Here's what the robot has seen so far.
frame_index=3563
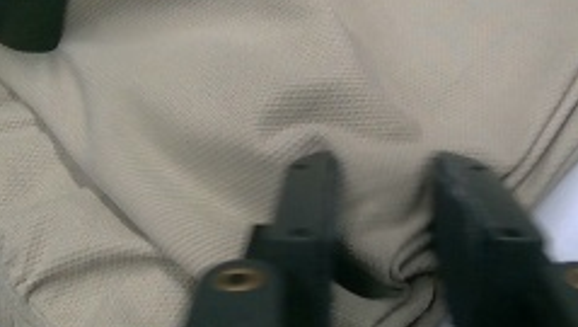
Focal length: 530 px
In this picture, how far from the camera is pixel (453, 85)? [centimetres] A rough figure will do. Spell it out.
Twelve centimetres.
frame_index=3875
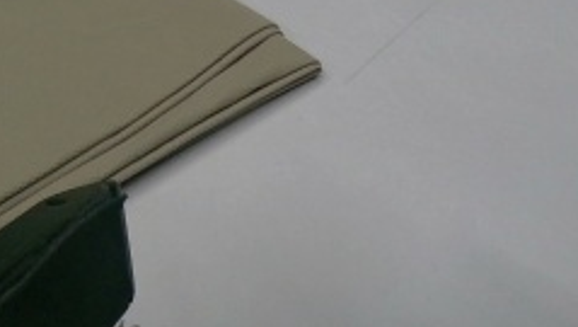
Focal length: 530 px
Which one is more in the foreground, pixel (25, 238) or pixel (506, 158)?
Pixel (25, 238).
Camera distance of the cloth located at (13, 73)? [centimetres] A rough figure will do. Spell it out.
Twenty-four centimetres.
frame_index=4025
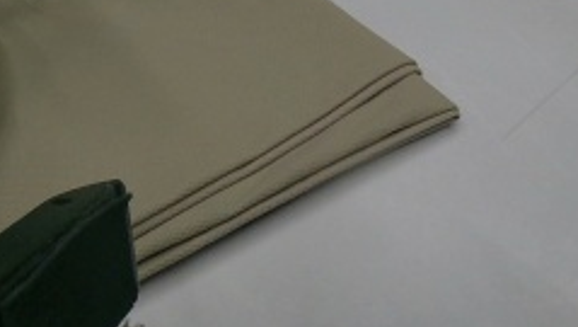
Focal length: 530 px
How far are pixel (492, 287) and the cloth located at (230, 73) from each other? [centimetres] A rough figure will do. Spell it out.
Thirteen centimetres.
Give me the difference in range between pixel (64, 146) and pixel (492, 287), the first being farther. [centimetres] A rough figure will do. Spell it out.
Four centimetres.
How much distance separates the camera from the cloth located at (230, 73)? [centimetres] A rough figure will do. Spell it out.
Twenty-two centimetres.
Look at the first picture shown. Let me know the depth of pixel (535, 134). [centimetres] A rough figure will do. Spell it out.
Eleven centimetres.
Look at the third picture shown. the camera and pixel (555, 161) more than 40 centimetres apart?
Nope.
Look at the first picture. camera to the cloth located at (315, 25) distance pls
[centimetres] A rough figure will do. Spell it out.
Eleven centimetres.
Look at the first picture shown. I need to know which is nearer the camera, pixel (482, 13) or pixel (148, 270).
Pixel (148, 270).
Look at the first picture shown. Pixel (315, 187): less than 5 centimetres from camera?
Nope.
